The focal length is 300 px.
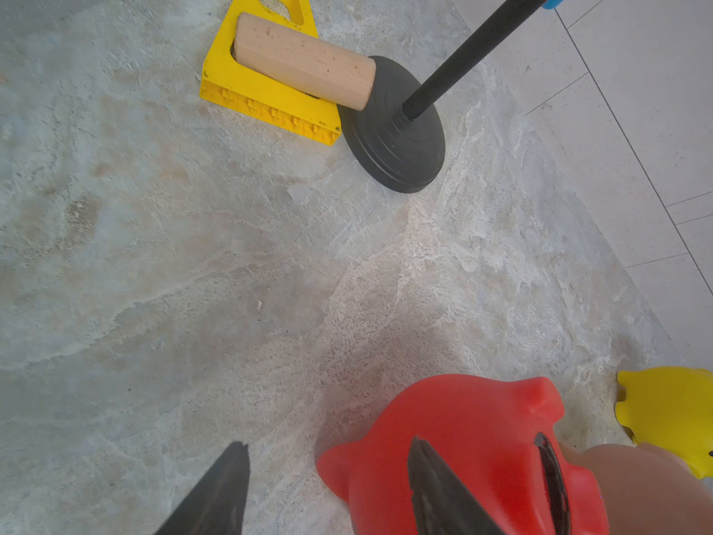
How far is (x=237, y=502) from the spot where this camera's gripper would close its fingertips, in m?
0.030

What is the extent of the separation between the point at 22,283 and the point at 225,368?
0.091 metres

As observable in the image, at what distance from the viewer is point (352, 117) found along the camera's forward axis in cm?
23.5

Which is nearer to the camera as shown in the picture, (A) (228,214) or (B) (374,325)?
(A) (228,214)

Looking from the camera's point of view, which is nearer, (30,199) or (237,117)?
(30,199)

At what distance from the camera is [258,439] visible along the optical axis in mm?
151

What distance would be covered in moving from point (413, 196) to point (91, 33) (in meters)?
0.232

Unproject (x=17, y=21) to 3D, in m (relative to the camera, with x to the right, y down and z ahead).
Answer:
(-0.165, -0.113, 0.136)

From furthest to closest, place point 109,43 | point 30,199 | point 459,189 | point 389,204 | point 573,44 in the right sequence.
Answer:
point 573,44 → point 459,189 → point 389,204 → point 109,43 → point 30,199

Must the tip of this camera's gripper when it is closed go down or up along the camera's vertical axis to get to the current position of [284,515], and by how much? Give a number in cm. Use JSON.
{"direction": "down", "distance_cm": 6.7}

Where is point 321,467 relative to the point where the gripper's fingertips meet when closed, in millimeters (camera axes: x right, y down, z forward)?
(-12, 50, 68)

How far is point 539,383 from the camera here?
0.463ft

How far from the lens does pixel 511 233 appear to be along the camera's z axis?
1.155 ft

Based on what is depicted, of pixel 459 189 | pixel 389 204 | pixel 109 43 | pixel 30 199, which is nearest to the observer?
pixel 30 199

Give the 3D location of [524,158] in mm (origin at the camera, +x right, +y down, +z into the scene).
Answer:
(214, -131, 413)

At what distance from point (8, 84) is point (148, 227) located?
3.23 inches

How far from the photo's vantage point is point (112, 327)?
12.7 centimetres

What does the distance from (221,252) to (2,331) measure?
9.2 centimetres

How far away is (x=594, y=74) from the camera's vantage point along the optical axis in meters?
0.427

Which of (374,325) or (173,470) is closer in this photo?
(173,470)

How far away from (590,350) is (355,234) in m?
0.360

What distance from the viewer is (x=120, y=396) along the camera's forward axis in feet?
0.402

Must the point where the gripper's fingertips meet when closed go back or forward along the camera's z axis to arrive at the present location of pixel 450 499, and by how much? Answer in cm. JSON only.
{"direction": "back", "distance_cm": 2.6}

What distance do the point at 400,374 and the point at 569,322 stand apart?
0.278 metres

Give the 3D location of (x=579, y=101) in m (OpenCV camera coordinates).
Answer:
(0.304, -0.213, 0.451)

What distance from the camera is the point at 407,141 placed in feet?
0.839

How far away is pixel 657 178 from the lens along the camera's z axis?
473 millimetres
